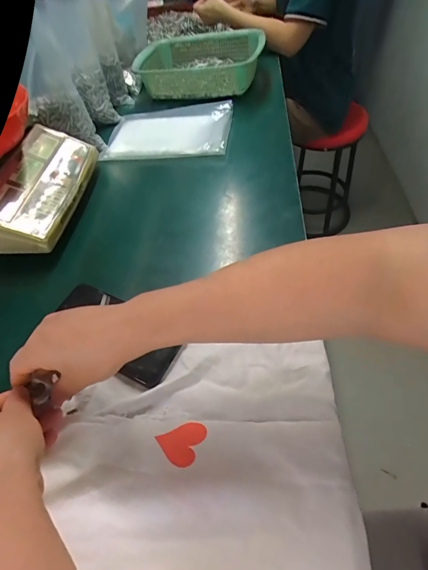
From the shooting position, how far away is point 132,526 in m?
0.28

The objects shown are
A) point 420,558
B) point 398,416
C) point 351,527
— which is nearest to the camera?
point 351,527

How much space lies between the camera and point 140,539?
0.28 metres

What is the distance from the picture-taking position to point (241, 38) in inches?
30.80

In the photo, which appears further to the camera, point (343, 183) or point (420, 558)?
point (343, 183)

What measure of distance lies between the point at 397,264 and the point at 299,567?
242 mm

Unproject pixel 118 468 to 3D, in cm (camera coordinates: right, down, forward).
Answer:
(-8.6, 16.6, 30.4)

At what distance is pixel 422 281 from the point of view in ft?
0.72

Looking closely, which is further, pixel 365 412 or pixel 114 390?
pixel 365 412

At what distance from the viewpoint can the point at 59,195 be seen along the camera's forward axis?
20.41 inches

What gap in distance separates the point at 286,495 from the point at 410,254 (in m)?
0.22

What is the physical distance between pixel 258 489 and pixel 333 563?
73 millimetres

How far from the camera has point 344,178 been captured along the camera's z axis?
57.49 inches

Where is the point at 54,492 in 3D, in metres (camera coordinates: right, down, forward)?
(-0.140, 0.183, 0.294)

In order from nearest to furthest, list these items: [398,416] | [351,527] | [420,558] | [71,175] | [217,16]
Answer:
[351,527] → [420,558] → [71,175] → [398,416] → [217,16]

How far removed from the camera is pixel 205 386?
1.154ft

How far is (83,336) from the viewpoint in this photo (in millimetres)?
260

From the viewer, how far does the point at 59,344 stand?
26.1cm

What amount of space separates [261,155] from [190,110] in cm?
25.1

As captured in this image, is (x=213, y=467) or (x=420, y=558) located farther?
(x=420, y=558)

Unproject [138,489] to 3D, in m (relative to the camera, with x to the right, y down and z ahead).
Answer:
(-0.066, 0.179, 0.292)

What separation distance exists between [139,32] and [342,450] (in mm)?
930

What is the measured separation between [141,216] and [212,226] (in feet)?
0.47
